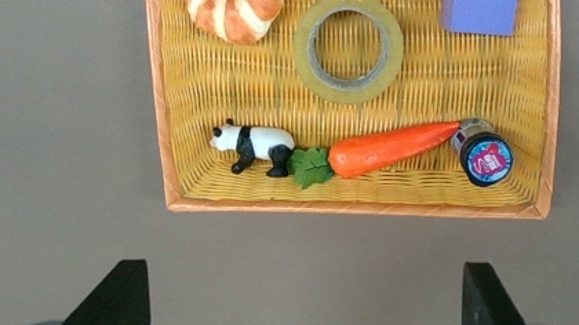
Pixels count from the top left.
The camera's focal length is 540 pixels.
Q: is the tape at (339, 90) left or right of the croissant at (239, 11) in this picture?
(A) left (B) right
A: B
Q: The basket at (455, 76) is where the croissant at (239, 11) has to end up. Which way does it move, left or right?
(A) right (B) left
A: A
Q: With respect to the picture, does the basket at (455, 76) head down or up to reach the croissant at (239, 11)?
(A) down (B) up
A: B
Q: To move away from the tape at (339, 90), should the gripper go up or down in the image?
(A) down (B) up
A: A
